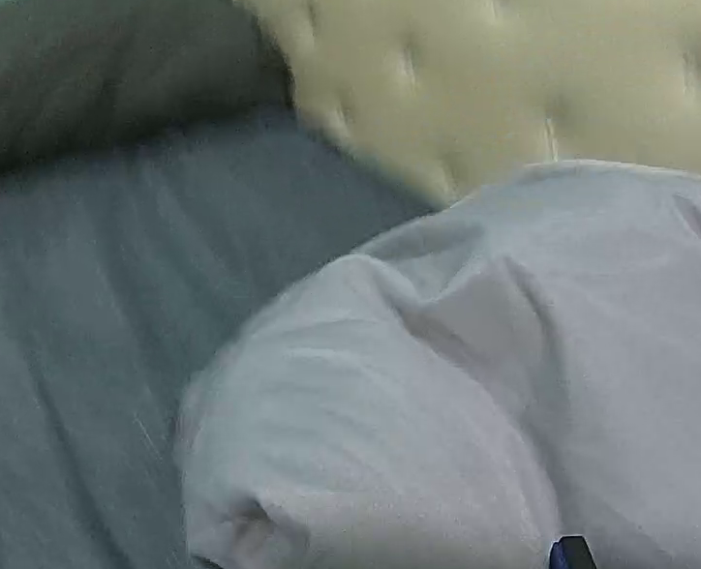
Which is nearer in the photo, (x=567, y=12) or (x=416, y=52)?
(x=567, y=12)

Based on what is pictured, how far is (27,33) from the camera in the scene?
0.582 m

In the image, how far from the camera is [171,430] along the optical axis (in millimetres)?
365

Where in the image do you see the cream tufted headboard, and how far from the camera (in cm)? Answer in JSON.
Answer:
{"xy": [563, 56], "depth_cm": 42.9}

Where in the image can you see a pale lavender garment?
(543,356)

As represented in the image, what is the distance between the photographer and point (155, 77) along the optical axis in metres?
0.649

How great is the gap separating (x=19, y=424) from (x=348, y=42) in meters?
0.509

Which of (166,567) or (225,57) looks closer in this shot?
(166,567)

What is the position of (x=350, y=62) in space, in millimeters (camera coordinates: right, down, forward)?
(-9, -255, 641)

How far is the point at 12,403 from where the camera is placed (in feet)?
1.224

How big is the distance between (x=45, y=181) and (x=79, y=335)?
0.961 feet

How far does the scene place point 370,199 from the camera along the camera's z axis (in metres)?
0.594

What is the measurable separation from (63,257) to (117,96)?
0.759 ft

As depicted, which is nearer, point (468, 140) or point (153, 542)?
point (153, 542)

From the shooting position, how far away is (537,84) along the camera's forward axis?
45.7 centimetres

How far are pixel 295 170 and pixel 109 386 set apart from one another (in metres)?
0.332

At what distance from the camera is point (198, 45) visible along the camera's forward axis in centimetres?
66.6

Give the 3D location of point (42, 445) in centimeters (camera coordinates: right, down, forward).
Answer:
(-21.3, 9.7, 34.7)

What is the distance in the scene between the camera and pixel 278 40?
2.438 feet
